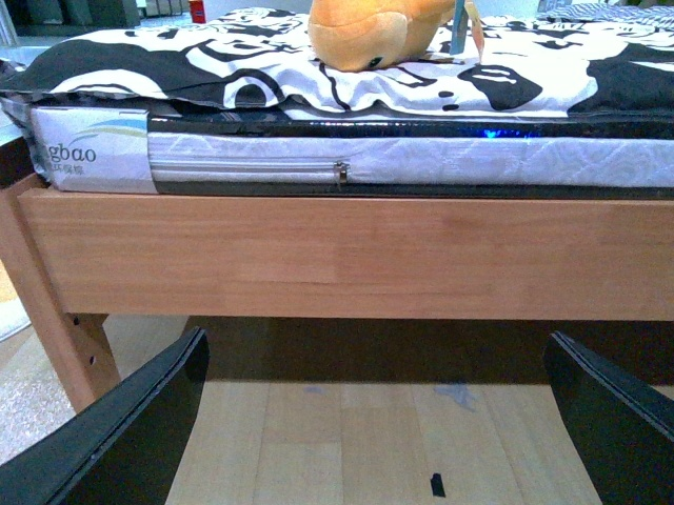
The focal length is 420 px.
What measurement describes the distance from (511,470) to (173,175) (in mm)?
620

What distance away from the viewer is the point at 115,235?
471mm

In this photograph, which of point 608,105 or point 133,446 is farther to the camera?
point 608,105

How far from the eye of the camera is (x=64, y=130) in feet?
1.370

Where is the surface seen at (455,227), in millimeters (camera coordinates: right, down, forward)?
(131, -34, 465)

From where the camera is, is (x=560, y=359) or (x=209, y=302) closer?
(x=560, y=359)

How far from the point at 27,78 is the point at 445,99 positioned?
42.3 cm

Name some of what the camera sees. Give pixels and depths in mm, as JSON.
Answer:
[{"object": "zip", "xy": [339, 173], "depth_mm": 431}, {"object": "wooden bed leg", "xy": [58, 336], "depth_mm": 534}]

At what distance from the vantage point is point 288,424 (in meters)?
0.708

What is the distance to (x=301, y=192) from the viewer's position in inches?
17.58

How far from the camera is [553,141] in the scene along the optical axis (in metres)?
0.410

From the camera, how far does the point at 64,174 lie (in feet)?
1.446

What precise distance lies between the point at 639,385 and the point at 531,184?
0.399 m

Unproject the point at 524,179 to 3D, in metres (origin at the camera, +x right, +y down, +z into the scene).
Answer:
(0.195, -0.082, 0.433)

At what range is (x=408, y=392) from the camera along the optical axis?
0.793m

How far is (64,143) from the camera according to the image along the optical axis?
424 millimetres

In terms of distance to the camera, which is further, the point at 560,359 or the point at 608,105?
the point at 608,105

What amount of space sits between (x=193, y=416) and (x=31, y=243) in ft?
1.610
